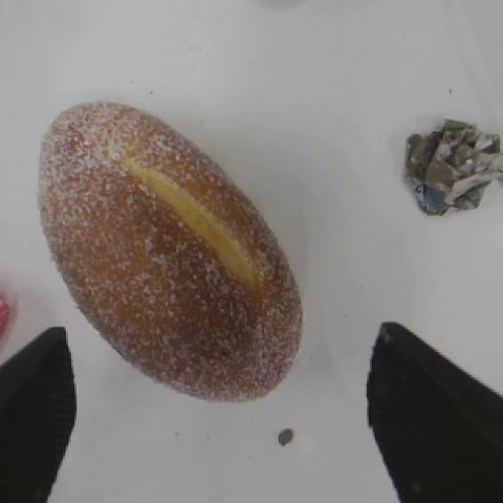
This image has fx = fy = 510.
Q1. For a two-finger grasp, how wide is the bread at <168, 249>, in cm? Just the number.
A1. 5.8

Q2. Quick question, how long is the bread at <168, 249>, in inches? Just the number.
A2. 4.5

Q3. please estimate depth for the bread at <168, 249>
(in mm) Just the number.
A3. 142

